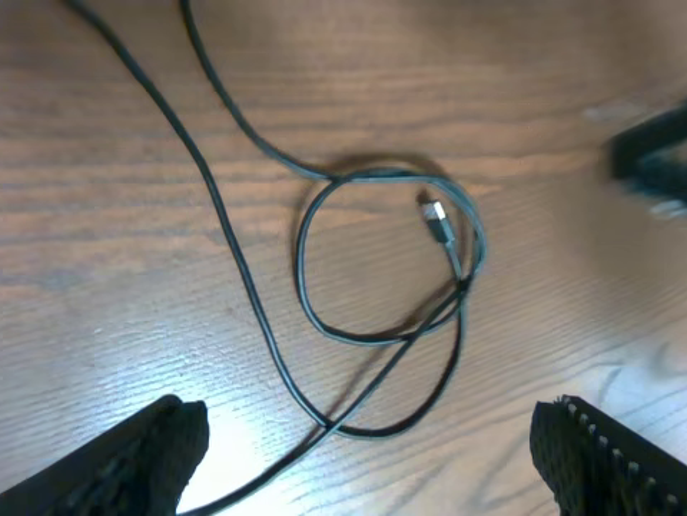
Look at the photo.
**Report the depth value at the spot at column 112, row 396. [cm] No need to be exact.**
The spot at column 112, row 396 sits about 24 centimeters away.

**Depth ordering question: the spot at column 567, row 480 in front of the spot at column 498, row 308 relative to the camera? Write 1 for yes and 0 for no.**
1

**Which is closer: the spot at column 354, row 257, the spot at column 483, row 330?**
That would be the spot at column 354, row 257.

